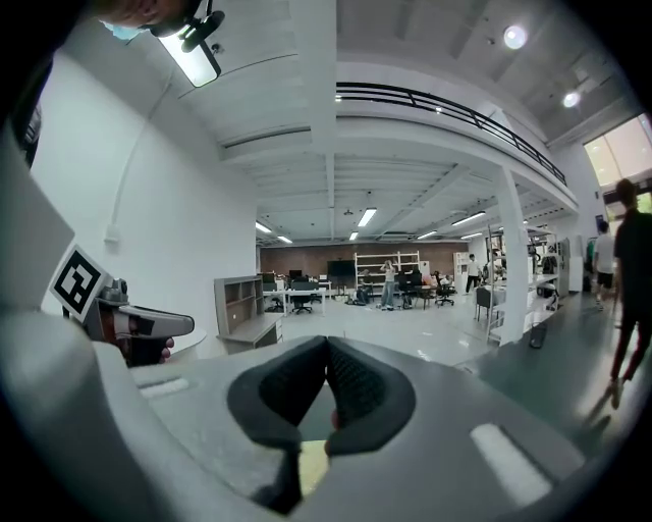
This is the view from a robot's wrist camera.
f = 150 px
Tell me the distance between the camera and the spot at pixel 334,314. Answer in cm. A rough figure will do. Say it as you would aloud. Four hundred thirty-one centimetres
Give me the range from the camera to the spot at pixel 254,171. Answer in cm. A rough figure will do. Say it as you would aloud. Two hundred centimetres
From where this photo was taken, how far away is the spot at pixel 447,198? Answer in cm. A rough figure will do. Say it as you would aloud. Two hundred eighty-two centimetres
